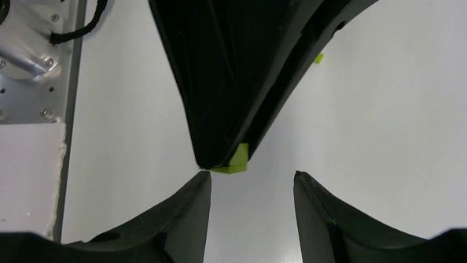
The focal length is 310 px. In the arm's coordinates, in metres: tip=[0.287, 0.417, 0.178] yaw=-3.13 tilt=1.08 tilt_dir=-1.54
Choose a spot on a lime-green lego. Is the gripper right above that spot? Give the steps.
Lime-green lego: pixel (238, 165)
Spot straight below the gripper: (261, 193)
Gap right in the picture ~ -0.004 m
Gap up in the picture ~ 0.005 m
Picture right, in the arm's axes = (cos(yaw), sin(yaw)) = (cos(-3.13), sin(-3.13)) = (-1.000, -0.012)
Picture up, in the arm's axes = (-sin(yaw), cos(yaw)) = (0.012, -1.000)
Move = gap right * picture right + gap up * picture up = -0.004 * (-1.000, -0.012) + 0.005 * (0.012, -1.000) = (0.004, -0.005) m
Target = tip + move = (0.287, 0.417) + (0.004, -0.005) = (0.291, 0.412) m
Distance to move = sqrt(0.004**2 + (-0.005)**2) = 0.006 m
Lined up (within 0.02 m)? 0.006 < 0.02, so yes
